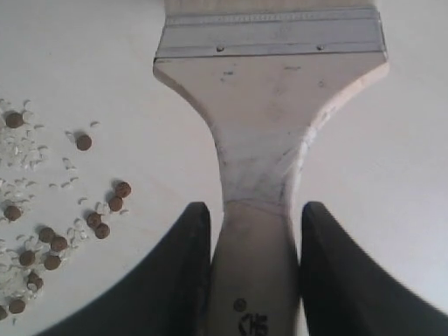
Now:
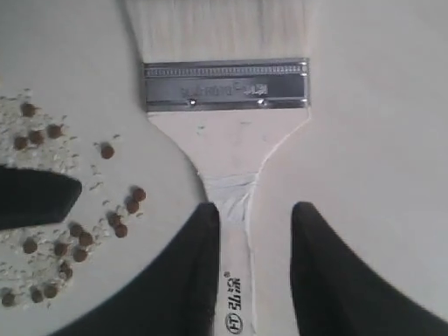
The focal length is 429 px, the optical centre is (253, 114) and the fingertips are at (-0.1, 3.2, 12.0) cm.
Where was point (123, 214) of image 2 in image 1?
[104, 212]
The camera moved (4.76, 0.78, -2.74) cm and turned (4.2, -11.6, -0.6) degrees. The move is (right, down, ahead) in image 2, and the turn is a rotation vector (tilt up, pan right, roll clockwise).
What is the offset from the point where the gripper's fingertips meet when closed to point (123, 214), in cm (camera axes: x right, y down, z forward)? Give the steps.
In image 1: (104, 212)
Lens distortion: small
Without the rotation = (104, 212) rotated by (-4.2, 11.6, 0.6) degrees = (193, 239)
Disparity in x = 193 - 123 = 70 px
Pixels from centre = 193 - 253 = -60 px
Depth = (focal length * move right - pixels from centre * move ahead) / disparity = (429 * 4.76 - (-60) * (-2.74)) / 70 = (2042.04 - 164.4) / 70 = 1877.64 / 70 = 26.8 cm
Right of the camera = (x - centre x) * depth / focal length = (123 - 253) * 26.8 / 429 = -8.1 cm
Down from the camera = (y - centre y) * depth / focal length = (214 - 114) * 26.8 / 429 = 6.2 cm
Offset = (right, down, depth) - fingertips = (-8.1, 6.2, 26.8) - (-0.1, 3.2, 12.0) = (-8.0, 3.0, 14.8) cm
If I closed now, would that point be between the fingertips? no
